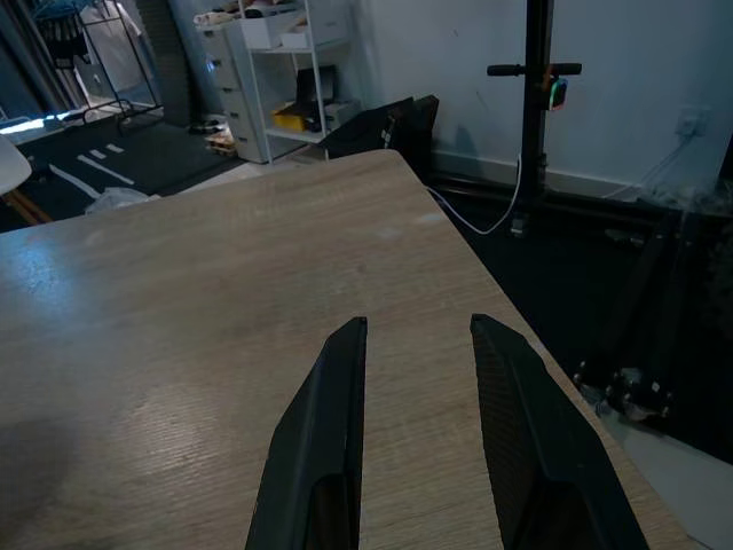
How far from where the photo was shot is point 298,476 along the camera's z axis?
0.213 feet

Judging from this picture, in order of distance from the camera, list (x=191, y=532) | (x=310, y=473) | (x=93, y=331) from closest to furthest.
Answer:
(x=310, y=473)
(x=191, y=532)
(x=93, y=331)

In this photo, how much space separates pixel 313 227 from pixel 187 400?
0.194 m

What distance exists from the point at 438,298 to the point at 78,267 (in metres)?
0.331

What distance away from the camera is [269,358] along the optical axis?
0.296 metres

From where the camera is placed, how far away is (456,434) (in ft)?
0.762

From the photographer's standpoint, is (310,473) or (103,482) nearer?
(310,473)

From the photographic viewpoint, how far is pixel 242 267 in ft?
1.265

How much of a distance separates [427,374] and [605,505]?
0.206 meters

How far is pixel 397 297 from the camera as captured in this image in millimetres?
326

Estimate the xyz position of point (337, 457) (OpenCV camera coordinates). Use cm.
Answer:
(-0.4, 2.7, 6.7)

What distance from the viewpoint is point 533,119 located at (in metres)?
1.296

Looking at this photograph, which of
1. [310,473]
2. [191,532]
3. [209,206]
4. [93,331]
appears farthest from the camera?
[209,206]

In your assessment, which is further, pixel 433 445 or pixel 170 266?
pixel 170 266

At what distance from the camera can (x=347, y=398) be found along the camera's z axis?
0.254 feet

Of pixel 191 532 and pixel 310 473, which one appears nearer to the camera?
pixel 310 473

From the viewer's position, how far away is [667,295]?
1036 millimetres

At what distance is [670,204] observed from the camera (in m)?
1.326

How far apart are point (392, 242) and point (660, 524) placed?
25.1 centimetres

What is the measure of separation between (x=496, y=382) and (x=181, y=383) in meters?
0.249

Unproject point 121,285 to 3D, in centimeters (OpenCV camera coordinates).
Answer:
(-20.5, 1.2, 39.1)

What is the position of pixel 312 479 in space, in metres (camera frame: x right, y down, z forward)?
(-0.008, 0.028, 0.064)

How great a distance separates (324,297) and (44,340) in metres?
0.210
